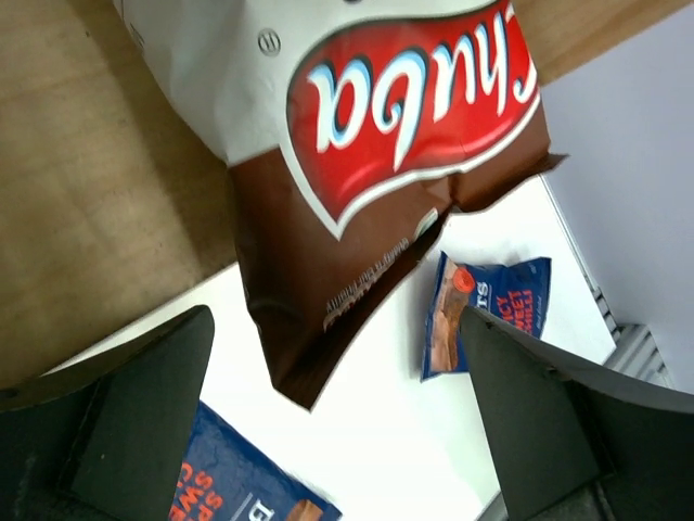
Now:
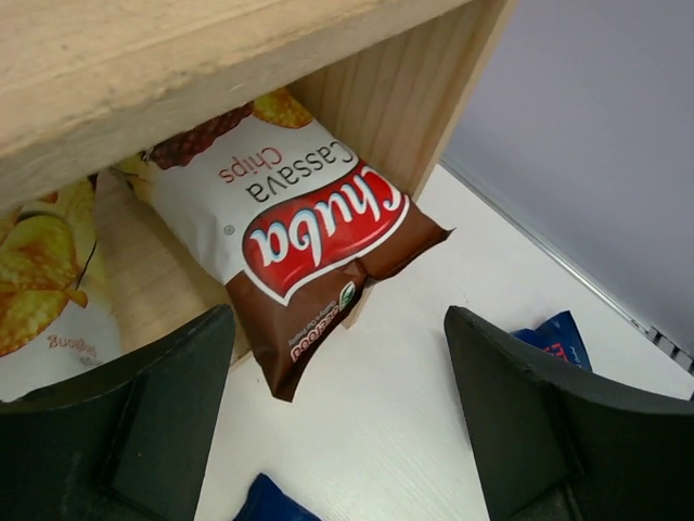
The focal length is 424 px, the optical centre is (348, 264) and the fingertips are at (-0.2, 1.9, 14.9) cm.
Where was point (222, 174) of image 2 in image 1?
out of view
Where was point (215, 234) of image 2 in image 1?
[232, 41]
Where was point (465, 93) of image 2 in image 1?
out of view
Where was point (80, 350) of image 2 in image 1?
out of view
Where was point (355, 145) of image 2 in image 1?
out of view
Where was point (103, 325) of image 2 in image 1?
out of view
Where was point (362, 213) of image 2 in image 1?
[488, 92]
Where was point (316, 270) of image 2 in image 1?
[392, 178]
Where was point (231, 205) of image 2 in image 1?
out of view
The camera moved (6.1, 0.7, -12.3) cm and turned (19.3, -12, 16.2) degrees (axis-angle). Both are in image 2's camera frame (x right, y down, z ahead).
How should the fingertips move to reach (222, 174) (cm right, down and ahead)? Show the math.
In image 1: out of view, so can't triangulate
Depth by eye ≈ 25.0 cm
Right of the camera = (x − centre x) × depth / focal length = (222 − 348) × 25.0 / 424 = -7.4 cm
Down from the camera = (y − centre y) × depth / focal length = (174 − 264) × 25.0 / 424 = -5.3 cm
Offset = (right, down, depth) − fingertips = (-7.4, -5.3, 25.0) − (-0.2, 1.9, 14.9) = (-7.2, -7.2, 10.1) cm
Would the fingertips close on that exact spot? no
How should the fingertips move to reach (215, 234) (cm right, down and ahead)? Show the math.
In image 1: (232, 41)
Lens distortion: small
Corrected for the turn = (232, 41) rotated by (-19.3, 12, -16.2) degrees = (299, 228)
Parallax in x = 299 − 215 = 84 px
Pixels from centre = 299 − 348 = -49 px
Depth = (focal length × move right − pixels from centre × move ahead) / parallax = (424 × 6.1 − (-49) × (-12.3)) / 84 = (2586.4 − 602.7) / 84 = 1983.7 / 84 = 23.6 cm
Right of the camera = (x − centre x) × depth / focal length = (215 − 348) × 23.6 / 424 = -7.4 cm
Down from the camera = (y − centre y) × depth / focal length = (234 − 264) × 23.6 / 424 = -1.7 cm
Offset = (right, down, depth) − fingertips = (-7.4, -1.7, 23.6) − (-0.2, 1.9, 14.9) = (-7.2, -3.6, 8.7) cm
Would the fingertips close on that exact spot? no
